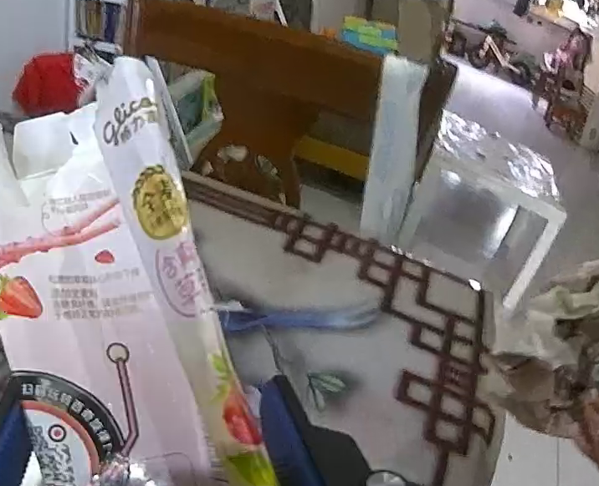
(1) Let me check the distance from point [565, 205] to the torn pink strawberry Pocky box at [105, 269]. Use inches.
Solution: roughly 130.6 in
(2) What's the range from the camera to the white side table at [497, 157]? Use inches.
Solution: roughly 73.7 in
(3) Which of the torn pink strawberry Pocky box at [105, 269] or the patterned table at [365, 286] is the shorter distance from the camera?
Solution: the torn pink strawberry Pocky box
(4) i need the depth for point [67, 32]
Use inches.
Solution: roughly 38.8 in
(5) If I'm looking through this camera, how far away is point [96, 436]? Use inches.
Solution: roughly 3.4 in
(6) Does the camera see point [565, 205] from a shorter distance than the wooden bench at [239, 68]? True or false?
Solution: false
